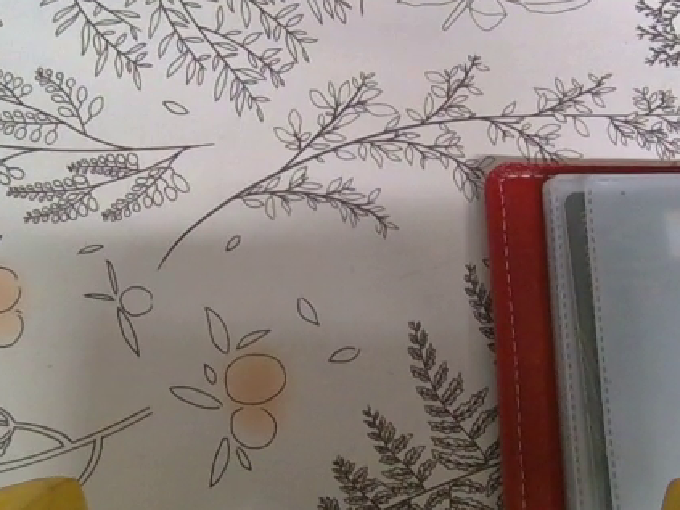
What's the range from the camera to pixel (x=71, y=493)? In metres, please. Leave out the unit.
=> 0.088
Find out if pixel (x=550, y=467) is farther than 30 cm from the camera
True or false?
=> False
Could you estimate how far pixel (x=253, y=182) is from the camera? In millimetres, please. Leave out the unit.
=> 142
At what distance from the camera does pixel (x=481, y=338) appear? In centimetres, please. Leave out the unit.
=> 13.7
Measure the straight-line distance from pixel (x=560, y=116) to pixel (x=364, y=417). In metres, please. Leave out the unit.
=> 0.084
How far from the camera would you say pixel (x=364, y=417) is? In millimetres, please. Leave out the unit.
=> 134
